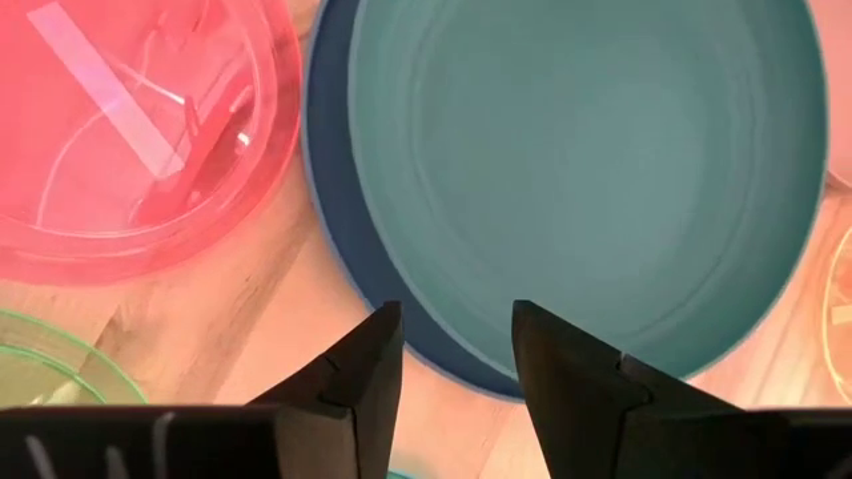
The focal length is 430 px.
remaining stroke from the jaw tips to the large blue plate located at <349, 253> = 6.8 cm
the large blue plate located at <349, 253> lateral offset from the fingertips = 4.1 cm to the left
